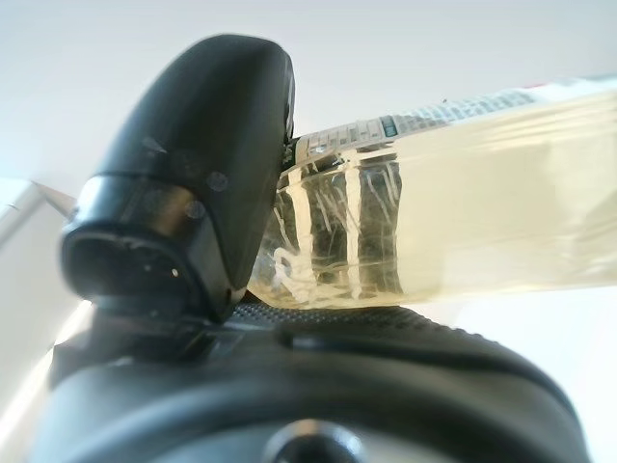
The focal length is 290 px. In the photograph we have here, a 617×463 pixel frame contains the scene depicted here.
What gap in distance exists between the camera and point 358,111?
10.49 inches

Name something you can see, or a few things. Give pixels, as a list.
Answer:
- bottle (463, 206)

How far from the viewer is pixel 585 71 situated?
19.6 cm
